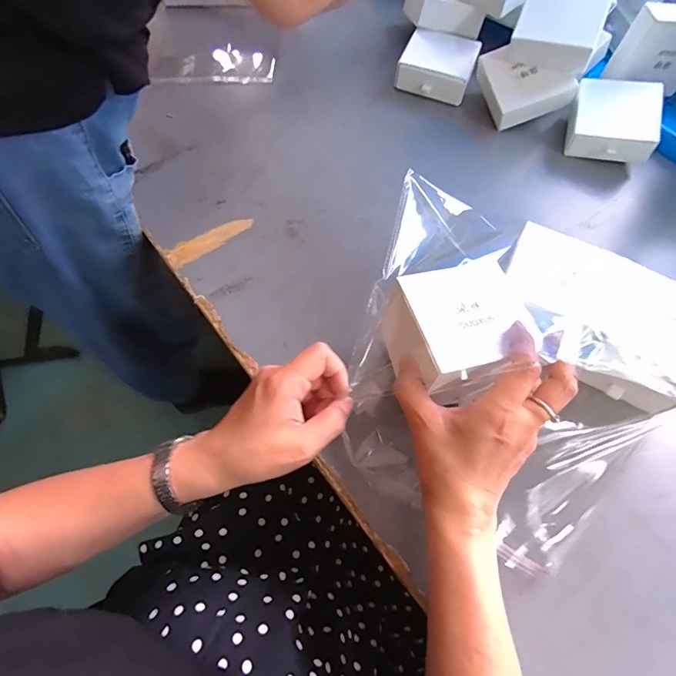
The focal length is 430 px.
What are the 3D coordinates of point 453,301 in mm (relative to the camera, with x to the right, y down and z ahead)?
(91, -29, 336)

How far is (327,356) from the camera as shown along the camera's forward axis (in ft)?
1.010

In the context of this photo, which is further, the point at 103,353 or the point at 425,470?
the point at 103,353

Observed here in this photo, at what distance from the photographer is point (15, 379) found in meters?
1.131

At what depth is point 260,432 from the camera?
291 millimetres

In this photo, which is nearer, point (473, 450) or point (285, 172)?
point (473, 450)

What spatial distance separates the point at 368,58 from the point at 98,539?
0.671 meters

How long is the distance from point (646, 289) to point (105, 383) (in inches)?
49.08

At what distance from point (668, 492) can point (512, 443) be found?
19.3 cm

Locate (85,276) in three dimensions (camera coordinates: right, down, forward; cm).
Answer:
(-28.2, -6.9, 48.2)

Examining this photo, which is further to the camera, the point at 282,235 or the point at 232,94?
the point at 232,94

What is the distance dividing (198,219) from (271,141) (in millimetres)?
145

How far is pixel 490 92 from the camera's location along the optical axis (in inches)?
21.76

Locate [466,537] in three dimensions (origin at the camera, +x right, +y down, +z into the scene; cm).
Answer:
(8.3, 13.0, 28.0)

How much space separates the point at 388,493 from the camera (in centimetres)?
35.1

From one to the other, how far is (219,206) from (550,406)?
39.5cm

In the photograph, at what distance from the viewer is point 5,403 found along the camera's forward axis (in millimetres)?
1093

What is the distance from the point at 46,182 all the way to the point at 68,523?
0.284 meters

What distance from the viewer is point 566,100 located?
0.544m

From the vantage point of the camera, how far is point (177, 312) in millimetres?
654

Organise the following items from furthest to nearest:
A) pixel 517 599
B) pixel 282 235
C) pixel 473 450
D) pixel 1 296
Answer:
pixel 1 296
pixel 282 235
pixel 517 599
pixel 473 450

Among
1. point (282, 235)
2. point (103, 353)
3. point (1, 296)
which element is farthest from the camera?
point (1, 296)

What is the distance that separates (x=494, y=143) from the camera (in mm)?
563
